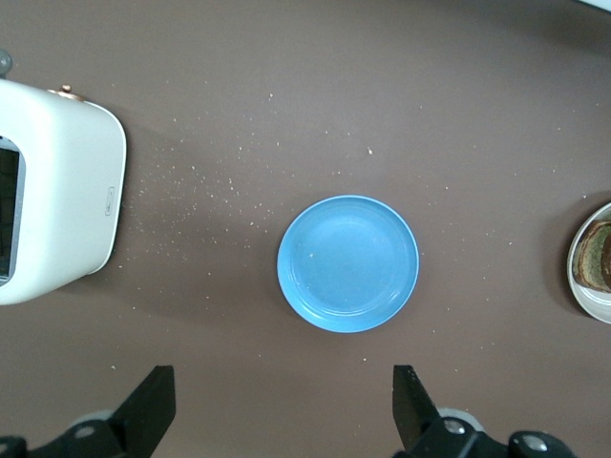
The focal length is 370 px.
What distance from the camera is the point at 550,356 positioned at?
1.906 feet

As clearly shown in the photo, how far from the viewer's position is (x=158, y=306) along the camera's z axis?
21.27 inches

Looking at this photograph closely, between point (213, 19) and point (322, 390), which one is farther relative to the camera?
point (322, 390)

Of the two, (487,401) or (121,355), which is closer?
(121,355)

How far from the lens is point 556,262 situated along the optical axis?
55.5 centimetres

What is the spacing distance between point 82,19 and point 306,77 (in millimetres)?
296

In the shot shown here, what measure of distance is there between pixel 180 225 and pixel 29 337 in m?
0.284

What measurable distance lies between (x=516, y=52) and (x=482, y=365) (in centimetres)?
46.3

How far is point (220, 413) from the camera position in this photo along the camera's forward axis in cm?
57.4

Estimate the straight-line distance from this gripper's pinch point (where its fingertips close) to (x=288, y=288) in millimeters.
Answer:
361

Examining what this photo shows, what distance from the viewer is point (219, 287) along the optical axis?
539mm

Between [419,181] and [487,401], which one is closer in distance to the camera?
[419,181]

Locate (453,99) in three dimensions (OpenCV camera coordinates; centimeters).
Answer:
(20.0, -18.4, 50.7)

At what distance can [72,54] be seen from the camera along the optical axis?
476mm

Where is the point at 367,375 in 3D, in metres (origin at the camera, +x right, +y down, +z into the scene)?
(0.091, 0.221, 0.573)

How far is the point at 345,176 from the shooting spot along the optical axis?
0.519 meters

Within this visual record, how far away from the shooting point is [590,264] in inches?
21.03

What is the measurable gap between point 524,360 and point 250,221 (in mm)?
479

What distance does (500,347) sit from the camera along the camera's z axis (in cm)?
57.5

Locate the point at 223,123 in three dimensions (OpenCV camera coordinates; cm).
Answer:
(-11.5, -14.8, 50.0)

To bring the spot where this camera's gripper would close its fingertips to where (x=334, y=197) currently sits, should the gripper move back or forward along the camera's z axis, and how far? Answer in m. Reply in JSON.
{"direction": "forward", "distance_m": 0.334}

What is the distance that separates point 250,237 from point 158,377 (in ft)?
1.298

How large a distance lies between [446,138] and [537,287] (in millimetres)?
270

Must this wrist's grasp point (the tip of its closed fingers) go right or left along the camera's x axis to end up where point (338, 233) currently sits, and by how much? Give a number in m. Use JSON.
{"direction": "right", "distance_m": 0.052}

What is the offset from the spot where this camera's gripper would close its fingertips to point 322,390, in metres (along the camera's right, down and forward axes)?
(0.031, 0.184, 0.410)
